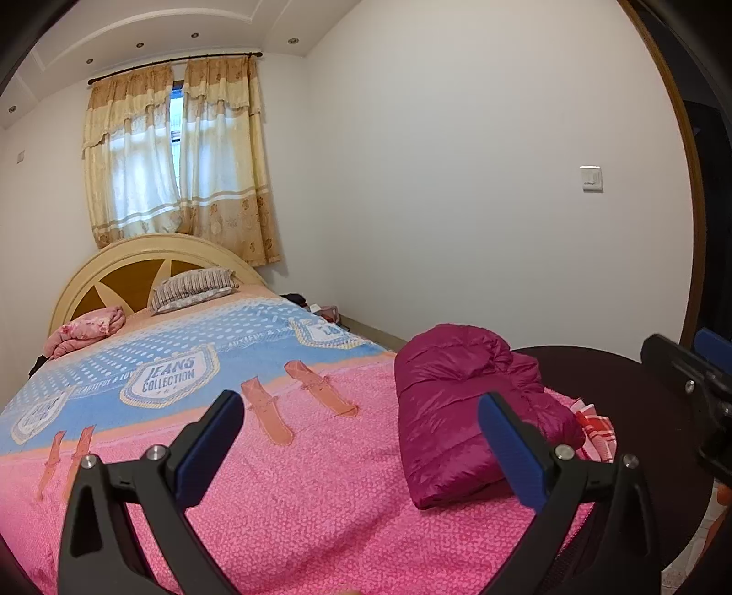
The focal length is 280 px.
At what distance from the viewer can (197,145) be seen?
59.63 inches

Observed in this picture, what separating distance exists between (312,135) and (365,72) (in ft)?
2.556

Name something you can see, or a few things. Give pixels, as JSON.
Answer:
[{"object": "white light switch", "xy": [591, 179]}]

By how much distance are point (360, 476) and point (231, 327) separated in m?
0.826

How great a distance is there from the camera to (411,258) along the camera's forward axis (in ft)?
4.978

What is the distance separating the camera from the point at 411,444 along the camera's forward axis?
0.919 ft

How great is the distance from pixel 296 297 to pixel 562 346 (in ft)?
5.729

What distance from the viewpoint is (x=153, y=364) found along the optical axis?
2.302 ft

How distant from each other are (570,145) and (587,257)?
1.318ft

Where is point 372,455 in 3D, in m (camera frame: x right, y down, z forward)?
(0.019, 0.191, 0.332)

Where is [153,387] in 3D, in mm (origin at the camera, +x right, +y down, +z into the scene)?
(-531, 202, 562)

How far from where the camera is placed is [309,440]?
369 millimetres

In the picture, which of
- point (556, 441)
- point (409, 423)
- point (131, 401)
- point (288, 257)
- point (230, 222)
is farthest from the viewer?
point (288, 257)

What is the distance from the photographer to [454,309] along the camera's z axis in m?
1.358

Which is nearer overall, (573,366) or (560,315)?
(573,366)

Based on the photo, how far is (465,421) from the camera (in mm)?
259

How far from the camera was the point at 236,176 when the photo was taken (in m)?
1.731

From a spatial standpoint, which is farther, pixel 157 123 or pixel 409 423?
pixel 157 123
